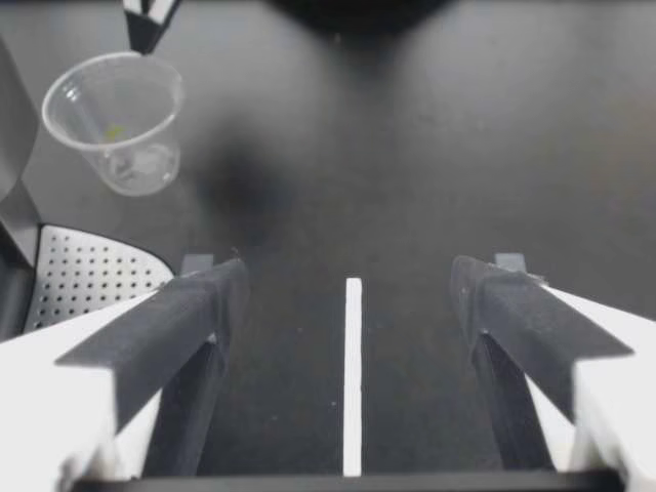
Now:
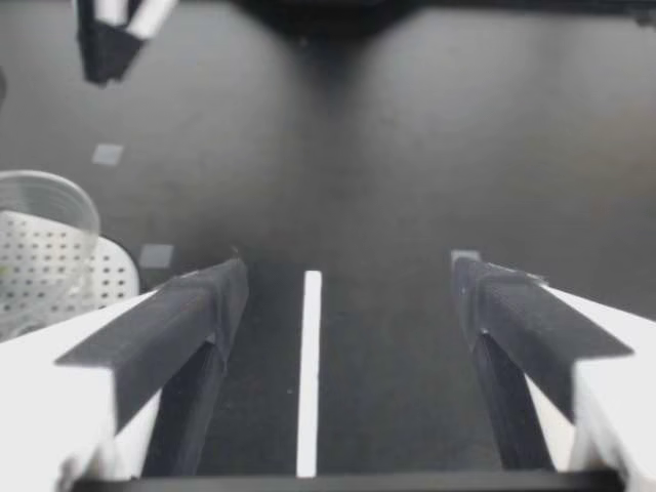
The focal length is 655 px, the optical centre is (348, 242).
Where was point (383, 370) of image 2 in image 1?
[428, 380]
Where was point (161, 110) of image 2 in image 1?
[197, 115]
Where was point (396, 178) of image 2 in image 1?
[436, 179]
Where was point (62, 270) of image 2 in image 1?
[105, 285]
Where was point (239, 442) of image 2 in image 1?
[284, 455]
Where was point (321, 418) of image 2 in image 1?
[365, 430]
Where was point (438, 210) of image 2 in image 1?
[480, 211]
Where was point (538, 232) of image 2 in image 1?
[585, 231]
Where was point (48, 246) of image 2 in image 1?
[92, 261]
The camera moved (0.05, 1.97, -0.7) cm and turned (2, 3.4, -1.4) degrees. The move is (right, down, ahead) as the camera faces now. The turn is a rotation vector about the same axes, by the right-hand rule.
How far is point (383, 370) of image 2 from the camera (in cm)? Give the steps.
Same point in image 1: (428, 380)
Lens distortion: small
Corrected for the turn = (428, 380) rotated by (-2, -3.4, 1.4) degrees = (386, 405)
Parallax in y = 405 - 370 = 35 px
Pixels from centre = 405 - 242 = 163 px
Depth = (focal length * move down - pixels from centre * move ahead) / parallax = (655 * 1.97 - 163 * (-0.7)) / 35 = (1290.35 - (-114.1)) / 35 = 1404.45 / 35 = 40.1 cm
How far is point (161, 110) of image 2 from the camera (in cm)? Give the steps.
Same point in image 1: (197, 115)
Lens distortion: small
Corrected for the turn = (197, 115) rotated by (-2, -3.4, 1.4) degrees = (159, 133)
Parallax in y = 133 - 110 = 23 px
Pixels from centre = 133 - 242 = -109 px
Depth = (focal length * move down - pixels from centre * move ahead) / parallax = (655 * 1.97 - (-109) * (-0.7)) / 23 = (1290.35 - 76.3) / 23 = 1214.05 / 23 = 52.8 cm
